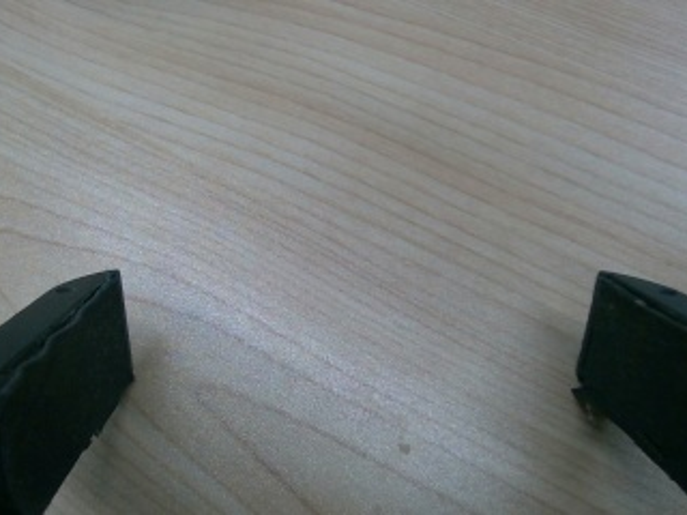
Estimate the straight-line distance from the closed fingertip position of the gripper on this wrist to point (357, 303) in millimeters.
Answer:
11

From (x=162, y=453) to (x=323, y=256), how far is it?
0.171ft

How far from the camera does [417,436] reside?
0.297ft

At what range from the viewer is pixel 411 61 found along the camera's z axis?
0.451 feet

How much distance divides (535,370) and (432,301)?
25 millimetres

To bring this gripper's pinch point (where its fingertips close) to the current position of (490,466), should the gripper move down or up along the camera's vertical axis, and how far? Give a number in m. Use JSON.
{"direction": "down", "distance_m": 0.033}

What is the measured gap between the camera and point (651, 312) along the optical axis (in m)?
0.072

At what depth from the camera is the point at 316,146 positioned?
4.78 inches

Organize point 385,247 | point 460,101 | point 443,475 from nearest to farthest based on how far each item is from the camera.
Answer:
point 443,475 → point 385,247 → point 460,101

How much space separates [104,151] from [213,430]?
7.7cm

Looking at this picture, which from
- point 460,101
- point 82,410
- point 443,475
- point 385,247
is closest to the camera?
point 82,410

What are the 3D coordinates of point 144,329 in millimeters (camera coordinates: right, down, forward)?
(-42, 15, 97)

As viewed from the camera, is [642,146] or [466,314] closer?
[466,314]

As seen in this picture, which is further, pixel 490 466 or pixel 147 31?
pixel 147 31

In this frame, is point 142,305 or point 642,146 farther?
point 642,146

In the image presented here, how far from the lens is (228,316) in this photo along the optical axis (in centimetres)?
9.9

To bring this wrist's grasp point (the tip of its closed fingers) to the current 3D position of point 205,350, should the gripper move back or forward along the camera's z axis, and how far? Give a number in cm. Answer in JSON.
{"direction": "back", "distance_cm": 1.7}

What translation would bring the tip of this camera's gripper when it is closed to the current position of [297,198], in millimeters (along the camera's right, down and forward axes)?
(-12, -21, 1)

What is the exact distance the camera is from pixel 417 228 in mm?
112

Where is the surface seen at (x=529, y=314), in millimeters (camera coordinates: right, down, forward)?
(40, 12, 103)

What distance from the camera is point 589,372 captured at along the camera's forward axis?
9.2 centimetres

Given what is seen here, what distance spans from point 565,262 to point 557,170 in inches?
1.04

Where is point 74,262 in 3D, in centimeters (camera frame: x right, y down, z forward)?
(-6.2, 0.1, 10.3)

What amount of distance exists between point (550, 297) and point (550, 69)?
7.3 centimetres

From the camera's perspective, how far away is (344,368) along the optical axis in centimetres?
9.6

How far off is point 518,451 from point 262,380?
0.051m

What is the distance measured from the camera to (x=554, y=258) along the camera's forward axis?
0.110 meters
